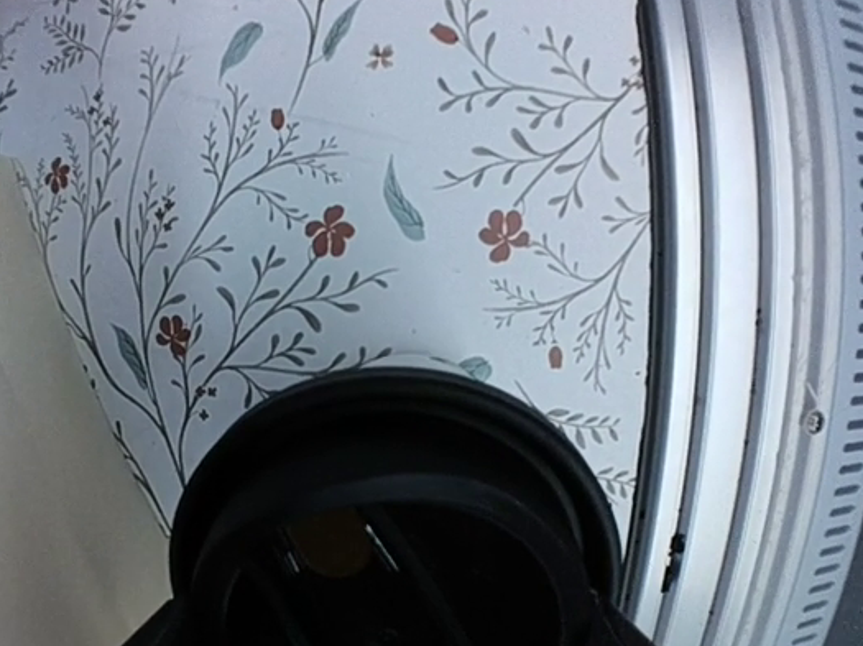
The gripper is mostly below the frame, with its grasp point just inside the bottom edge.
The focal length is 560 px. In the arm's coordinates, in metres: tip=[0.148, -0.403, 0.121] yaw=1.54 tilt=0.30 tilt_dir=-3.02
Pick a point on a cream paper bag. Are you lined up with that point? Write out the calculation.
Cream paper bag: at (15, 546)
Spot straight below the gripper: (386, 632)
Offset right in the image ≈ -0.115 m
Offset up in the image ≈ -0.015 m (measured parallel to the ground, though from here the point appears above the landing spot)
Image right, in the arm's axes = (cos(yaw), sin(yaw)) = (cos(1.54), sin(1.54)) = (0.031, 1.000)
Image up, in the arm's axes = (-sin(yaw), cos(yaw)) = (-1.000, 0.031)
Move = offset right × image right + offset up × image up = -0.115 × (0.031, 1.000) + (-0.015) × (-1.000, 0.031) = (0.011, -0.115) m
Goal = tip + move = (0.148, -0.403) + (0.011, -0.115) = (0.159, -0.518) m
Distance to move = √(0.011² + (-0.115)²) = 0.116 m
Lined up (within 0.02 m)? 0.116 ≥ 0.02, so no
